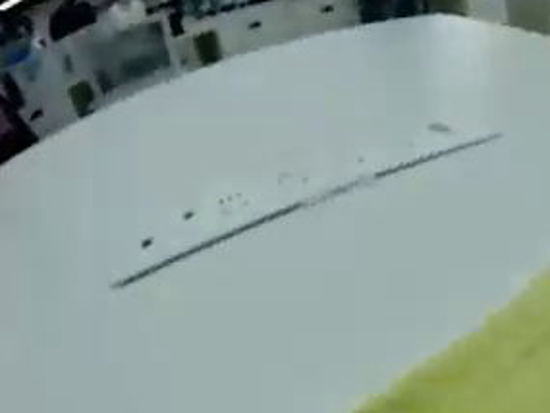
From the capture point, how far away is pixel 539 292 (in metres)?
0.15

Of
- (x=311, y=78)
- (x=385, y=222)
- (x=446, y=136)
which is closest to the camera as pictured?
(x=385, y=222)

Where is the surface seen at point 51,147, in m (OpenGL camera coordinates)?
(-0.381, 0.116, -0.621)

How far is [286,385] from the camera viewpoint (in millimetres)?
150

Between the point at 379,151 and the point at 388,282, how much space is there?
0.452 feet

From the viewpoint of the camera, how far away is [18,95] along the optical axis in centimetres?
178.5

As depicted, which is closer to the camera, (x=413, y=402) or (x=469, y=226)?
(x=413, y=402)

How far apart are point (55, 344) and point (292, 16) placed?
2174mm

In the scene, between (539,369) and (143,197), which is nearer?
(539,369)

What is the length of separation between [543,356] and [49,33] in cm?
475.7

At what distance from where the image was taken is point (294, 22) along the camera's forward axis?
6.755 feet

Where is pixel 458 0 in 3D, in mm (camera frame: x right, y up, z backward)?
(1115, 1429, -2288)

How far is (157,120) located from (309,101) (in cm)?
21.0

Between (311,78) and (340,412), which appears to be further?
(311,78)

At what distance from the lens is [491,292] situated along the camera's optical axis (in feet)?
0.53

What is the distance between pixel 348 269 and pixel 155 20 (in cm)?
196.1

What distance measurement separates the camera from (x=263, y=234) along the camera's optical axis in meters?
0.24

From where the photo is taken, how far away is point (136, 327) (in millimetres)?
201

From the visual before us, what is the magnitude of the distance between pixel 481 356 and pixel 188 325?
135 millimetres

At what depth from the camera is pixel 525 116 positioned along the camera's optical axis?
308 mm

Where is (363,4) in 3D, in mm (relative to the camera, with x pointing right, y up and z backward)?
(434, 1139, -2049)

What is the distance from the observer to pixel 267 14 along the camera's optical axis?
205.2cm

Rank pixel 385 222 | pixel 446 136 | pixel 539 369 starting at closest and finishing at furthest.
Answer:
pixel 539 369, pixel 385 222, pixel 446 136
